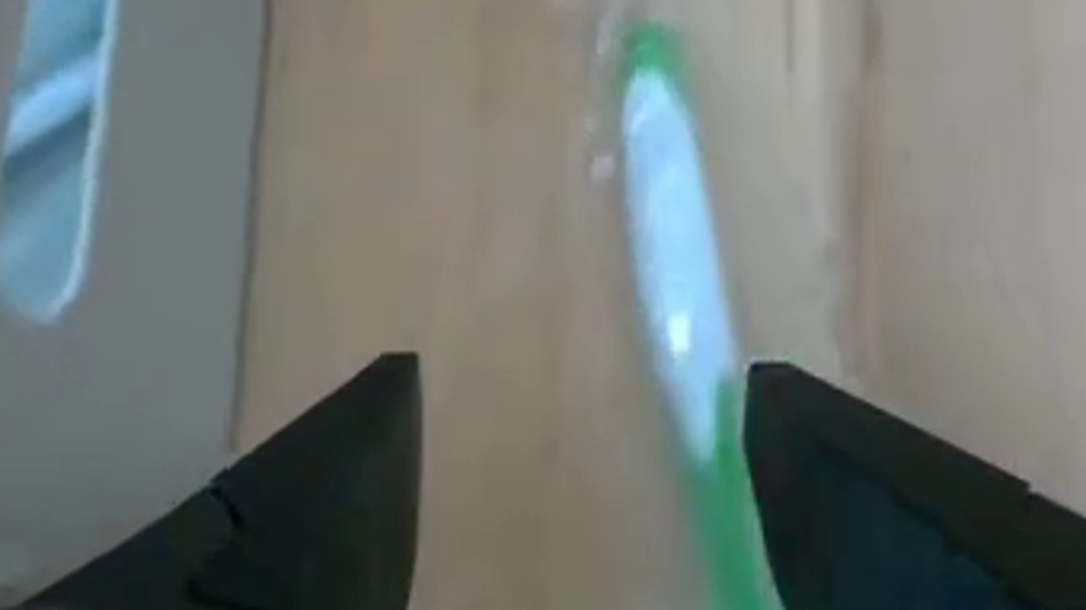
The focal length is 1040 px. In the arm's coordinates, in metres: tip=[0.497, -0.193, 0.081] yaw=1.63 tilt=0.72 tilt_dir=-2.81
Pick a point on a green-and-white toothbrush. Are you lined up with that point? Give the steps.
Green-and-white toothbrush: pixel (691, 372)
Where the gripper would land, going straight down: (638, 456)
Error right in the image ≈ 0.009 m
Error up in the image ≈ 0.013 m
Image right, in the arm's axes = (cos(yaw), sin(yaw)) = (cos(1.63), sin(1.63)) = (-0.059, 0.998)
Image up, in the arm's axes = (-sin(yaw), cos(yaw)) = (-0.998, -0.059)
Move = error right × image right + error up × image up = 0.009 × (-0.059, 0.998) + 0.013 × (-0.998, -0.059) = (-0.014, 0.008) m
Target = tip + move = (0.497, -0.193) + (-0.014, 0.008) = (0.483, -0.185) m
Length of the move = √((-0.014)² + 0.008²) = 0.016 m
Lined up (within 0.02 m)? 0.016 < 0.02, so yes
